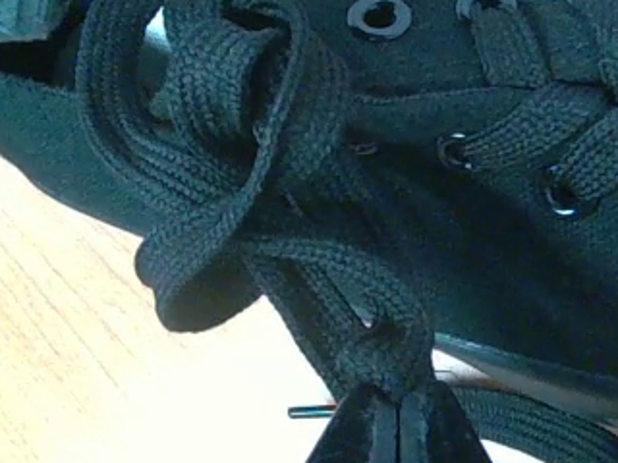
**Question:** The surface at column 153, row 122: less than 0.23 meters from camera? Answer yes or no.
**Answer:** yes

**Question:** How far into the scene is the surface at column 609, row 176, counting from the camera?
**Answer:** 0.099 meters

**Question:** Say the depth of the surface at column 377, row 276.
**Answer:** 0.097 meters

